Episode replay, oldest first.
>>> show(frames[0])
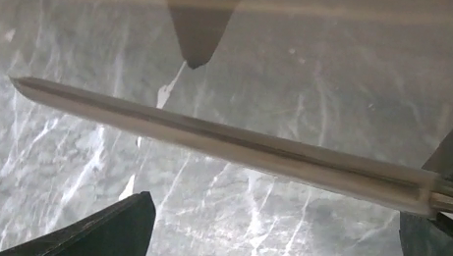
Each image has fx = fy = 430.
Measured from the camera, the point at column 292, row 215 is 23.3 centimetres away.
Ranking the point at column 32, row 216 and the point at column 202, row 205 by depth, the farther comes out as the point at column 32, row 216.
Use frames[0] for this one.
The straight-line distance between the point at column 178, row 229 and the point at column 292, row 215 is 7.4 centimetres.
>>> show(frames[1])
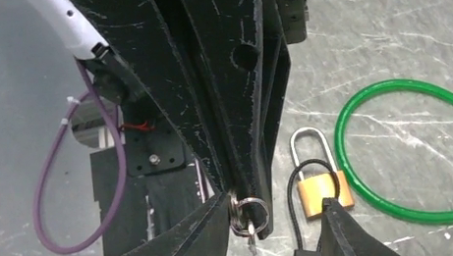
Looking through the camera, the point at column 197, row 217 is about 12.0 centimetres away.
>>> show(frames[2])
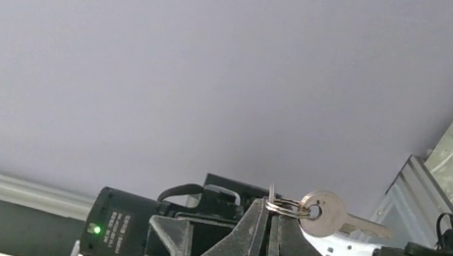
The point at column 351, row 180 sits 78.0 centimetres from the camera.
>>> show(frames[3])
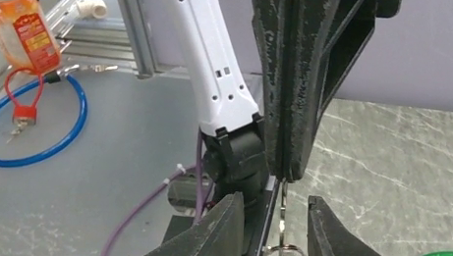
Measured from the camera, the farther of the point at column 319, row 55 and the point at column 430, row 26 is the point at column 430, row 26.
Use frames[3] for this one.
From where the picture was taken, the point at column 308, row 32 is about 12.4 centimetres away.
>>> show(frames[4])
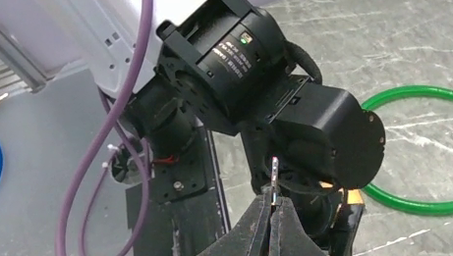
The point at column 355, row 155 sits 27.1 centimetres from the camera.
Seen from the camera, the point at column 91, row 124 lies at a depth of 73.3 centimetres.
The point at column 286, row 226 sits 10.8 centimetres from the camera.
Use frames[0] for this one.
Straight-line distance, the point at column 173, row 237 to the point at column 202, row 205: 2.7 centimetres.
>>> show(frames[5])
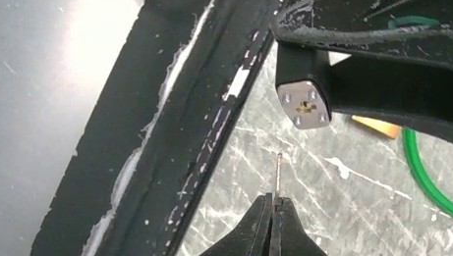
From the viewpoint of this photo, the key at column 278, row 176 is 43.8 centimetres away.
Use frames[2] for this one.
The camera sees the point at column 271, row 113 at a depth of 72.4 centimetres.
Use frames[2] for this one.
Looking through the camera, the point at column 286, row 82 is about 69.8 centimetres away.
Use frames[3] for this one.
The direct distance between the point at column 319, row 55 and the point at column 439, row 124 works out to 66.0 centimetres.
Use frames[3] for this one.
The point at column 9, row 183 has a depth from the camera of 68.1 centimetres.
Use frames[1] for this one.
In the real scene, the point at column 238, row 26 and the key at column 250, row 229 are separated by 8.0 centimetres, point to point.
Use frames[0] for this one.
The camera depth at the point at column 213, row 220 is 25.6 centimetres.
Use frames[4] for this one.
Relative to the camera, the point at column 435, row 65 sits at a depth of 57.1 centimetres.
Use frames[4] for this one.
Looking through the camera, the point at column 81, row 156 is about 69.4 centimetres away.
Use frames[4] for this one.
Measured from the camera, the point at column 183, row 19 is 28.7 centimetres away.
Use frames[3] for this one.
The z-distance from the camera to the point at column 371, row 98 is 78.8 centimetres.
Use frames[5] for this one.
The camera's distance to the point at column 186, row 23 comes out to 42.6 centimetres.
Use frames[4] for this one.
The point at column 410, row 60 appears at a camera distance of 59.4 centimetres.
